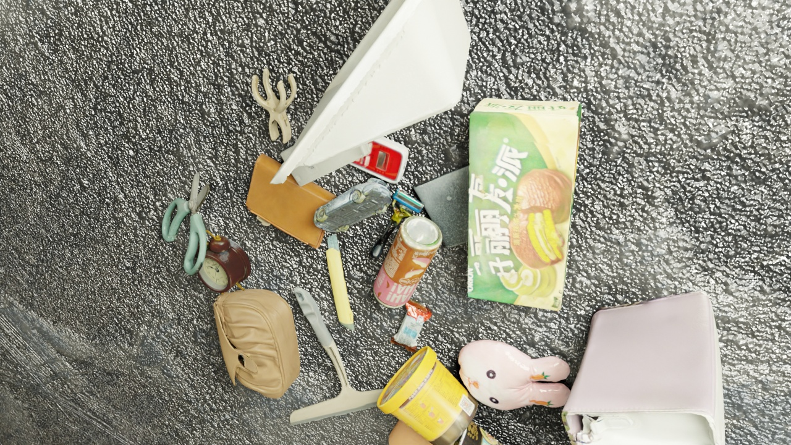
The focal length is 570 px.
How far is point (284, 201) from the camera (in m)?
0.83
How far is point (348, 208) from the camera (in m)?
0.77
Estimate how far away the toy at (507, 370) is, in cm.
81.5
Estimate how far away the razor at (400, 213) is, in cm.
79.2
